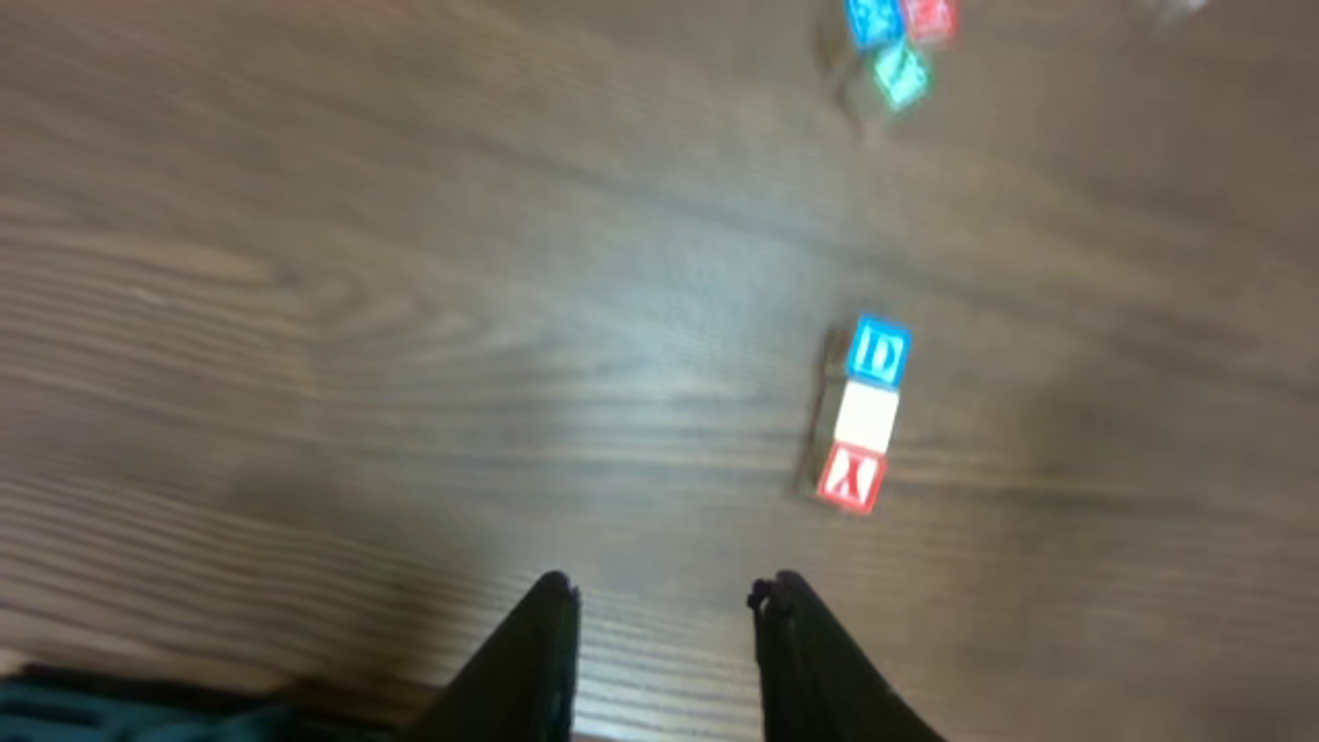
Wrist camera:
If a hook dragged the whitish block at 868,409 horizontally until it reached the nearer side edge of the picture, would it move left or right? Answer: right
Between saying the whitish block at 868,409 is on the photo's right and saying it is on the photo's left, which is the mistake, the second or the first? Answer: the second
